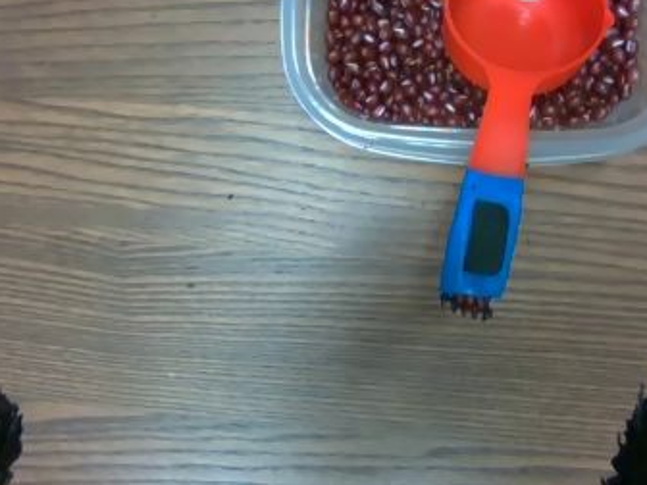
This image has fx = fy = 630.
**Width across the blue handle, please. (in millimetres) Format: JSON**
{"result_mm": 23}

